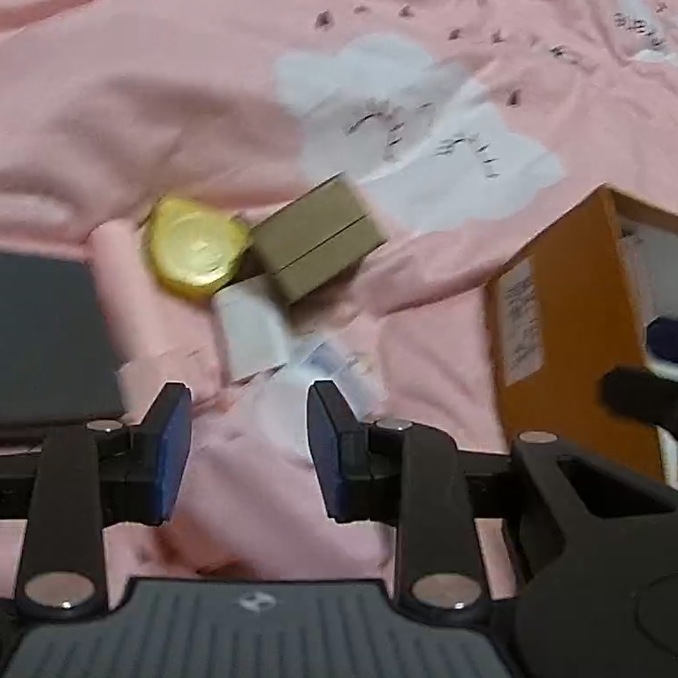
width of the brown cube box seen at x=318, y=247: 0.046 meters
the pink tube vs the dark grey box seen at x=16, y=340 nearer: the dark grey box
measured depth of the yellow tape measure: 0.363 meters
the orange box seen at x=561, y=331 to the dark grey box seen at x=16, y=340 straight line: 0.272 meters
